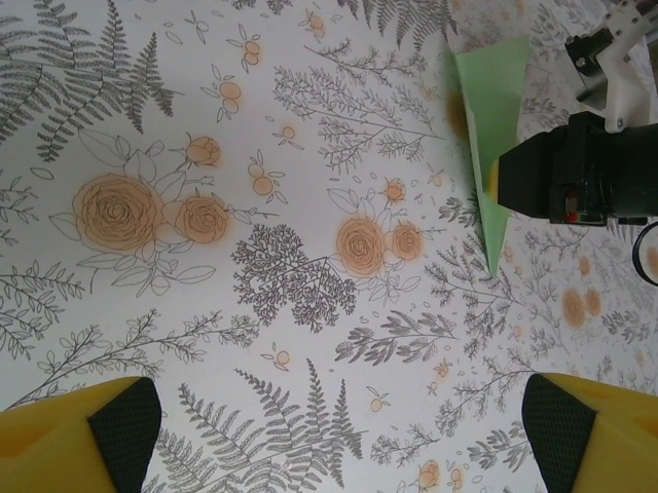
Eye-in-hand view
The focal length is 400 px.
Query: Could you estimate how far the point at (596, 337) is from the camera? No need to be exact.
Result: 411 mm
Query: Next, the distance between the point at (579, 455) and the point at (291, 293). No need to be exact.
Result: 182 mm
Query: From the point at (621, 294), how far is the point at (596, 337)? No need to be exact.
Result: 83 mm
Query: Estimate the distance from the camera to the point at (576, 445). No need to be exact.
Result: 74 mm
